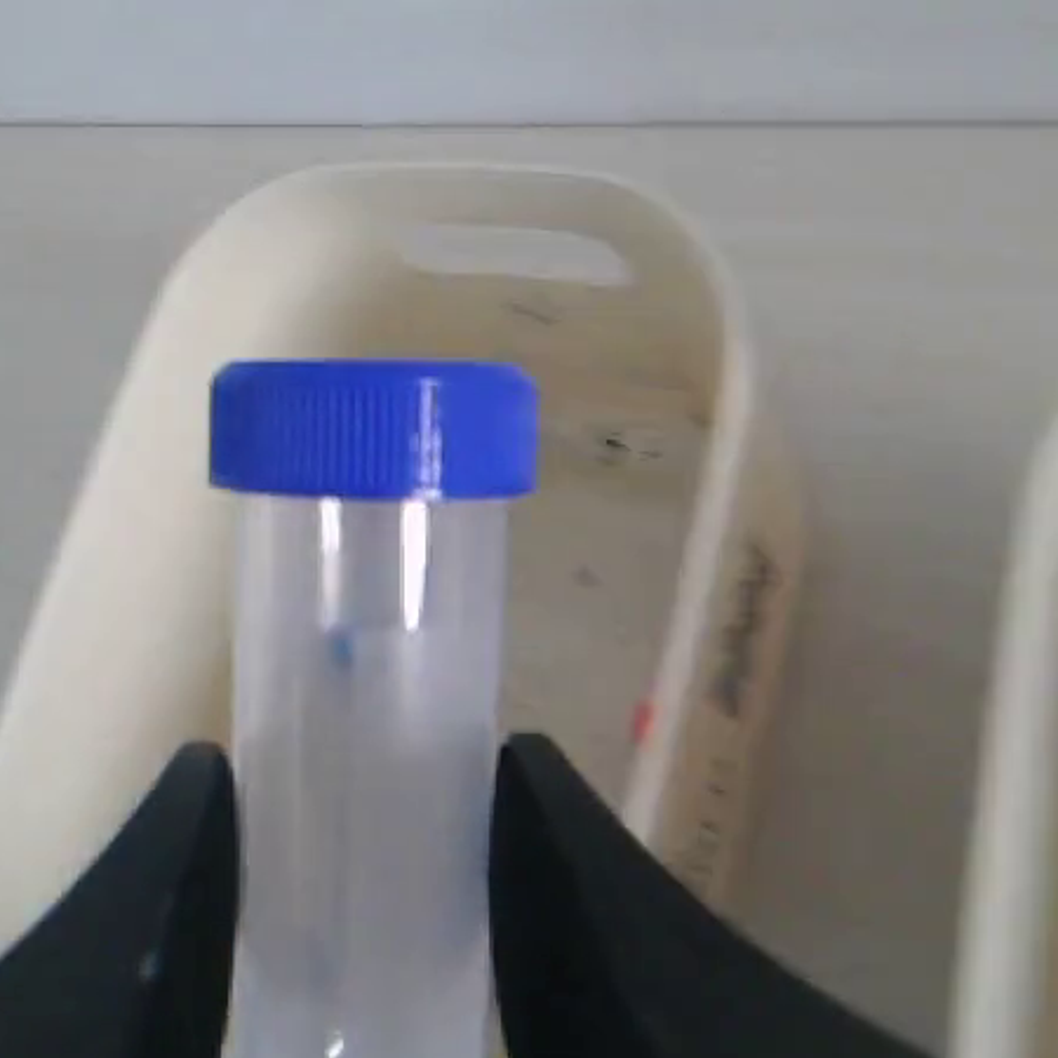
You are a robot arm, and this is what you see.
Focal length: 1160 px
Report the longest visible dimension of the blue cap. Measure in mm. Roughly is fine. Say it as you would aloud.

Thirty millimetres

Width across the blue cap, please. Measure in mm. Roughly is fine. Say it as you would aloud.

Twelve millimetres

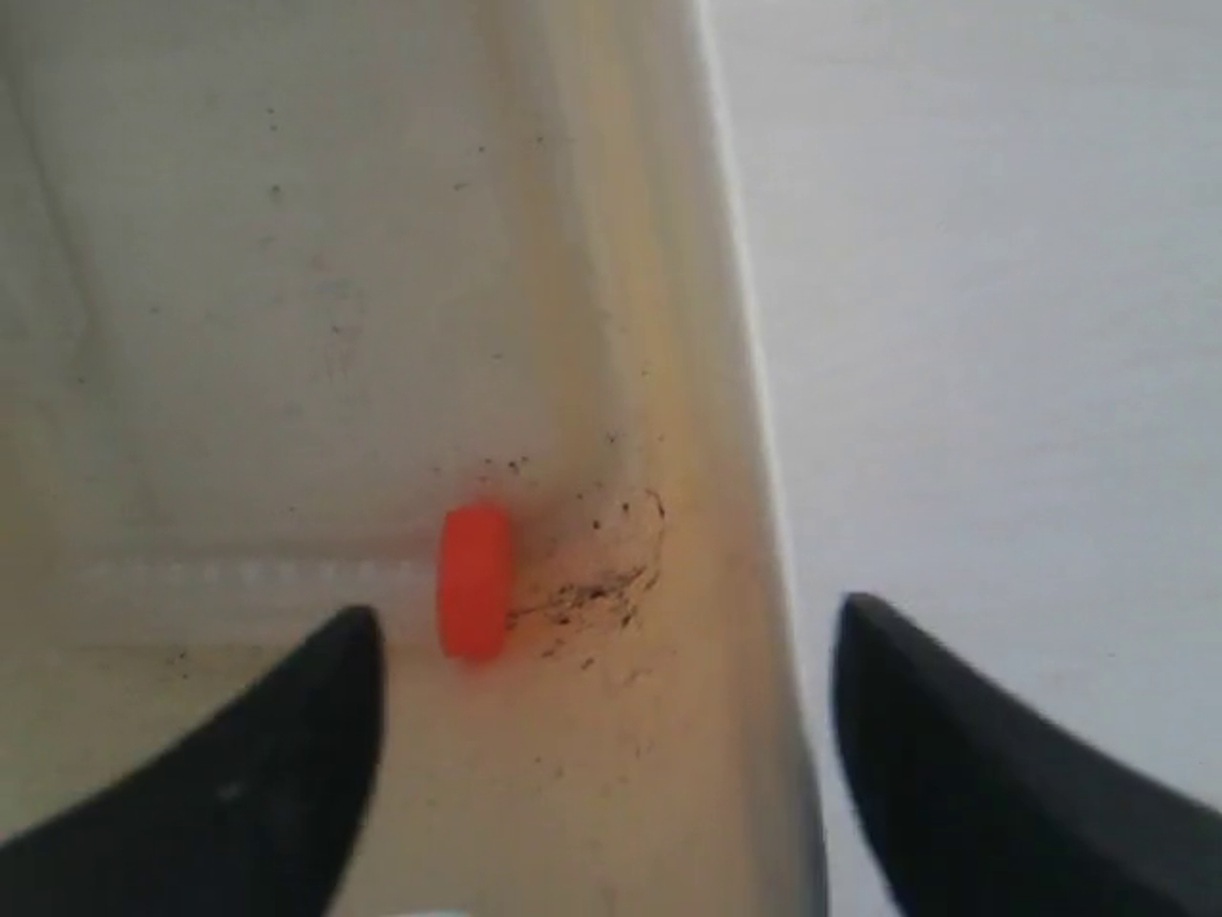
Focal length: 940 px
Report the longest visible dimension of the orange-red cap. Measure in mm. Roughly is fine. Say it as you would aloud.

Thirty-nine millimetres

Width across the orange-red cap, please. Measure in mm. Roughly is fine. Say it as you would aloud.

Eighteen millimetres

